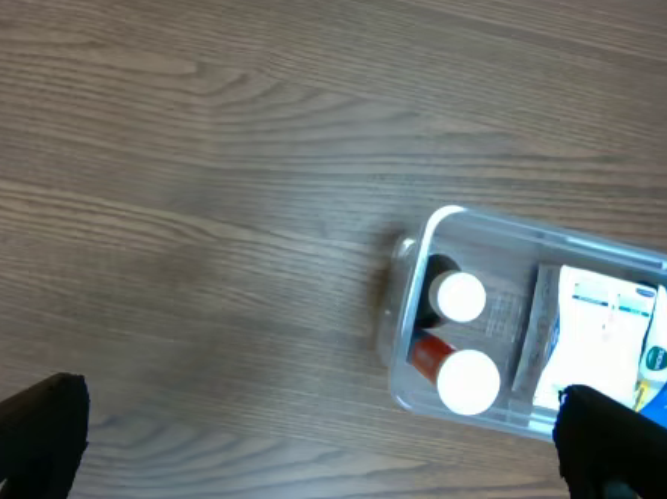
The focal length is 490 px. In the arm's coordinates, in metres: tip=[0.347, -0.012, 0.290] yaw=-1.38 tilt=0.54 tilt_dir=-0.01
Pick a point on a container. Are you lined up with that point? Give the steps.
Container: pixel (497, 244)
Going straight down, the gripper lands at: (273, 296)
Error right in the image ≈ 0.187 m
Error up in the image ≈ 0.044 m
Image right, in the arm's axes = (cos(yaw), sin(yaw)) = (cos(-1.38), sin(-1.38)) = (0.190, -0.982)
Image up, in the arm's axes = (-sin(yaw), cos(yaw)) = (0.982, 0.190)
Move = error right × image right + error up × image up = 0.187 × (0.190, -0.982) + 0.044 × (0.982, 0.190) = (0.079, -0.175) m
Goal = tip + move = (0.347, -0.012) + (0.079, -0.175) = (0.426, -0.187) m
Length of the move = √(0.079² + (-0.175)²) = 0.192 m
Lined up (within 0.02 m)? 0.192 ≥ 0.02, so no
